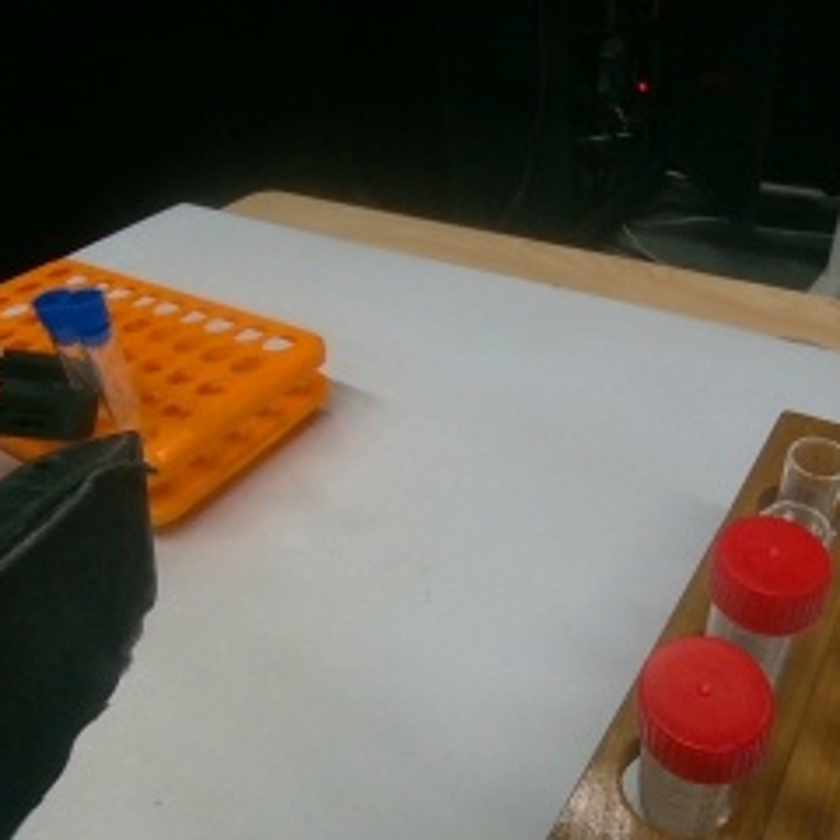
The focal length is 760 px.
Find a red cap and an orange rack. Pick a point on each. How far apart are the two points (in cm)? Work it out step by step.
Red cap: at (705, 694), depth ≈ 11.8 cm
Orange rack: at (225, 365), depth ≈ 37.7 cm
Difference across the image ≈ 16.4 cm
Depth difference = 37.7 - 11.8 = 25.9 cm
Total distance = √(difference across the image² + depth difference²) = √(16.4² + 25.9²) = 30.7 cm
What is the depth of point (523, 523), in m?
0.336
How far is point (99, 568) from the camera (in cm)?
7.6
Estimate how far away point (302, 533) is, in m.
0.345
